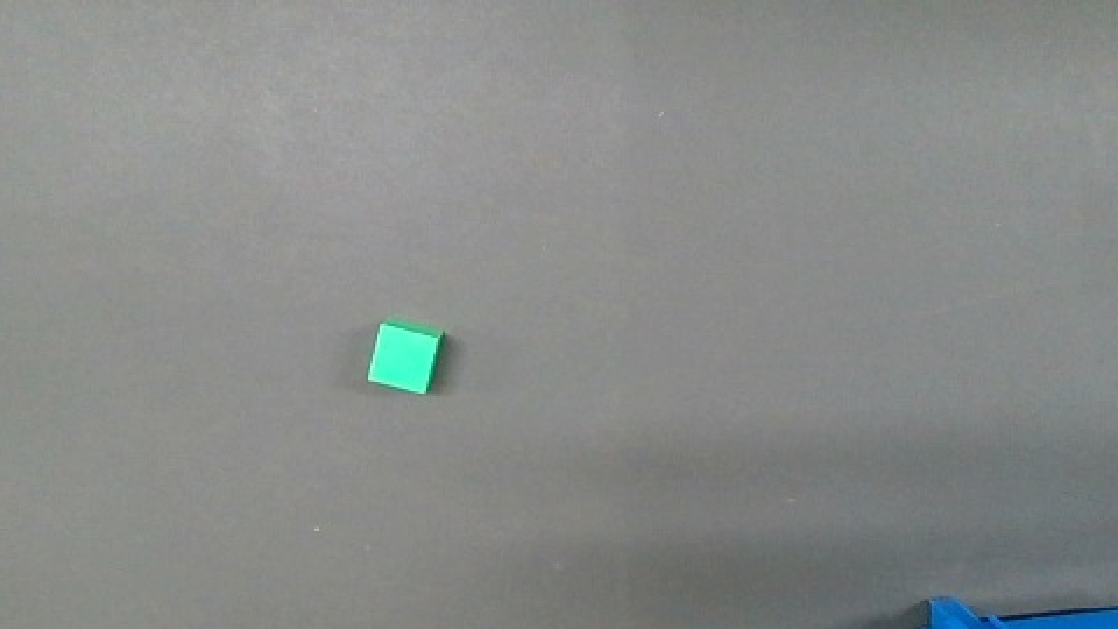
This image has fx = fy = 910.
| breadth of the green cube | 0.036 meters |
